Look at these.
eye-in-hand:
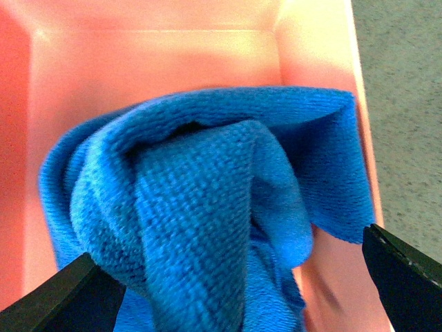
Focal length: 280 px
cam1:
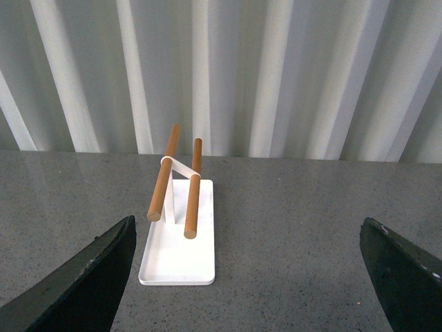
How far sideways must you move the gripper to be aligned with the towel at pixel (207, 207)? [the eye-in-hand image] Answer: Left: 11 millimetres
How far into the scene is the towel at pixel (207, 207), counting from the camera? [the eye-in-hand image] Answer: Around 66 millimetres
